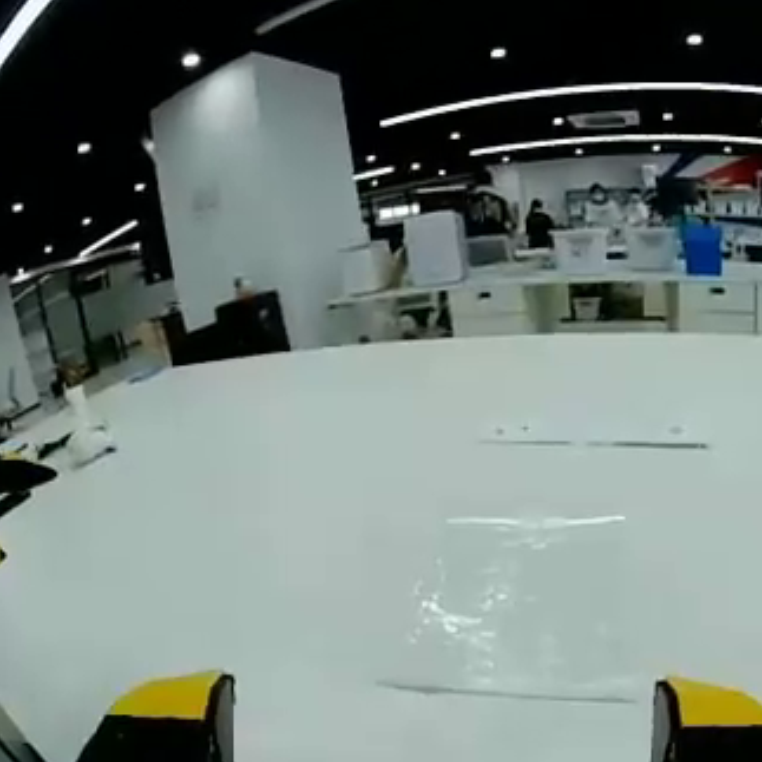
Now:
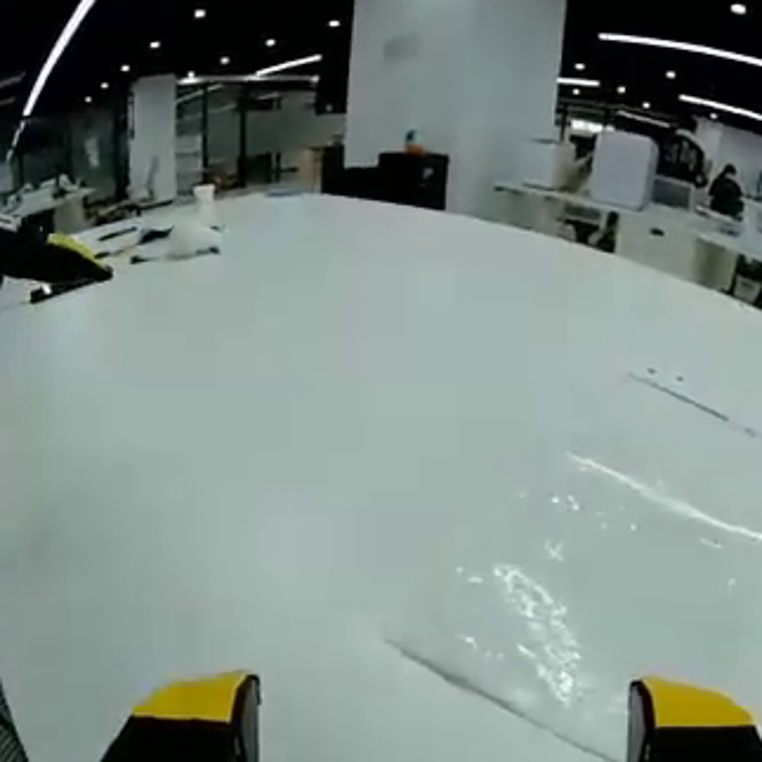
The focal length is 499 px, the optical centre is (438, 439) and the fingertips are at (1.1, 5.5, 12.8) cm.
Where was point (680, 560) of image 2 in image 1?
[567, 564]
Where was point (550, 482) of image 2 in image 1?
[444, 544]
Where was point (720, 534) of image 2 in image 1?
[587, 530]
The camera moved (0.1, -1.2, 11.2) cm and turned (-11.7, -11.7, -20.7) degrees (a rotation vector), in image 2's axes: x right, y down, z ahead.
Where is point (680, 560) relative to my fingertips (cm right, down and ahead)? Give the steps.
Match in image 1: (567, 564)
Lens distortion: too large to triangulate
Depth by eye ≈ 28.3 cm
Right of the camera ≈ 15.3 cm
Down from the camera ≈ 7.7 cm
Offset = (right, down, depth) − fingertips = (15.3, 7.7, 28.3) − (1.1, 5.5, 12.8) = (14.2, 2.2, 15.5) cm
Between the fingers? no
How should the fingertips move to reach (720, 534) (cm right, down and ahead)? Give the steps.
Match in image 1: (587, 530)
Lens distortion: too large to triangulate
Depth by eye ≈ 30.4 cm
Right of the camera ≈ 19.7 cm
Down from the camera ≈ 6.6 cm
Offset = (right, down, depth) − fingertips = (19.7, 6.6, 30.4) − (1.1, 5.5, 12.8) = (18.6, 1.1, 17.6) cm
Between the fingers? no
